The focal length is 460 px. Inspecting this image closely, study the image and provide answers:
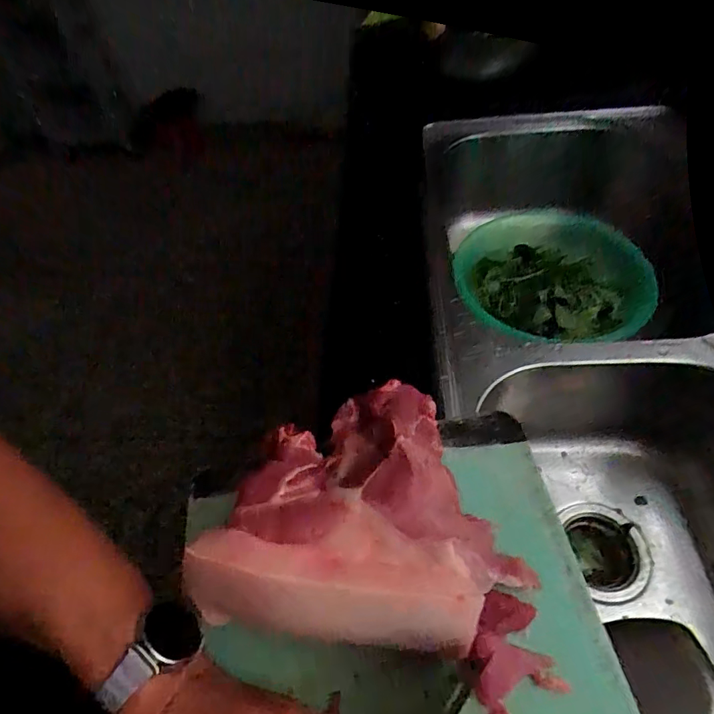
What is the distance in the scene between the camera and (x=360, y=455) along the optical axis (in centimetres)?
33.3

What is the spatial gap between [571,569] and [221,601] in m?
0.249

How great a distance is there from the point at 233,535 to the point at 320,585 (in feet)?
0.206

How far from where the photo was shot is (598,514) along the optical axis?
566mm

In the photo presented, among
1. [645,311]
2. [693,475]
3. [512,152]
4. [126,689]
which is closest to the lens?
[126,689]

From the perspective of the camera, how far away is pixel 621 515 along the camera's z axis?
0.561 meters

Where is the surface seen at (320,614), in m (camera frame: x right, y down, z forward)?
(-0.022, 0.153, 0.272)

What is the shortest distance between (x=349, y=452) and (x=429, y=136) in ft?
2.071

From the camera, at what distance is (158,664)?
10.60 inches

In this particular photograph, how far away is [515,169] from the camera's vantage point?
0.797 m

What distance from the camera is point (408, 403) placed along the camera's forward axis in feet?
1.170

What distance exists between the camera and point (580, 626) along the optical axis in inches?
12.47

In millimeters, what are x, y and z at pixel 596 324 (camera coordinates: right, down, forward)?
(364, -49, 696)

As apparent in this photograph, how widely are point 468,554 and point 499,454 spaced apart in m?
0.125

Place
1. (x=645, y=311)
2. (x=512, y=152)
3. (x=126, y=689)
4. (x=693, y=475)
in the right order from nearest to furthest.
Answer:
(x=126, y=689)
(x=693, y=475)
(x=645, y=311)
(x=512, y=152)

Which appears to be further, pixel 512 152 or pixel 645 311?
pixel 512 152

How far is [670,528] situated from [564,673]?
1.119ft

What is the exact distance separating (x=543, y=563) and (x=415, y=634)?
4.97 inches

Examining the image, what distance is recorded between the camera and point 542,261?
762mm

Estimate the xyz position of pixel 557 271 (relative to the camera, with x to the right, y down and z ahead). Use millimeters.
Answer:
(328, -139, 747)

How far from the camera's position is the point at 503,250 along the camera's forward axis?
78.4 cm

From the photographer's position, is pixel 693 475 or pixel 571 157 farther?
pixel 571 157

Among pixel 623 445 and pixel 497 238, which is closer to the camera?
pixel 623 445
